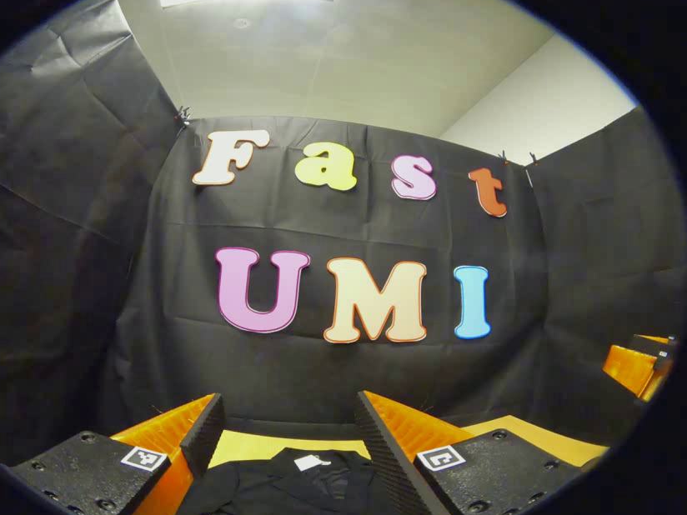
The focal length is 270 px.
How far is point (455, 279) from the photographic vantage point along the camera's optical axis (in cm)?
83.4

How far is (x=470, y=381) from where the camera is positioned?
772mm

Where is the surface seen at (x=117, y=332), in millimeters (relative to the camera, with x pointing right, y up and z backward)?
(-733, -283, -600)

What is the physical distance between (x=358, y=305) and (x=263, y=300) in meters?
0.289

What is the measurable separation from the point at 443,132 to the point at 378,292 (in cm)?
212.2

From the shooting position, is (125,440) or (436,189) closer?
(125,440)

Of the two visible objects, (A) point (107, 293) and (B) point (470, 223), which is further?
(B) point (470, 223)

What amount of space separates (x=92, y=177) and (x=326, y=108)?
80.82 inches

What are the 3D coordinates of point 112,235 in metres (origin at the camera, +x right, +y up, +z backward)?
(-0.699, 0.090, -0.580)

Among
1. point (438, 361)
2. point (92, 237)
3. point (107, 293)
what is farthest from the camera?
point (438, 361)

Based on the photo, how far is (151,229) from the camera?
2.530 feet

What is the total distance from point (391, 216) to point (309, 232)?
28.1 cm

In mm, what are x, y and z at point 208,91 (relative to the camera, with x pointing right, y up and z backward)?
(-1080, 1718, -1677)

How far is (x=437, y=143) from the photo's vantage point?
994 mm

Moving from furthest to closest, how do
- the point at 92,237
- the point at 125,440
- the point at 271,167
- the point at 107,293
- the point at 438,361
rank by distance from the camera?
the point at 271,167, the point at 438,361, the point at 107,293, the point at 92,237, the point at 125,440

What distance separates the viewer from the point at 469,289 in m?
0.826

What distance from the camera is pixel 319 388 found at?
72.1cm

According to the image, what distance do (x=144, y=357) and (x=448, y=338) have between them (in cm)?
102.7

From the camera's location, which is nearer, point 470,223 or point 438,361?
point 438,361

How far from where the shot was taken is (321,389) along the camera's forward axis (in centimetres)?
72.1

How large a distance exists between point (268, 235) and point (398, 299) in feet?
1.544

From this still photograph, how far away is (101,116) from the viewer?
389mm

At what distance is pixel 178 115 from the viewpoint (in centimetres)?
86.2
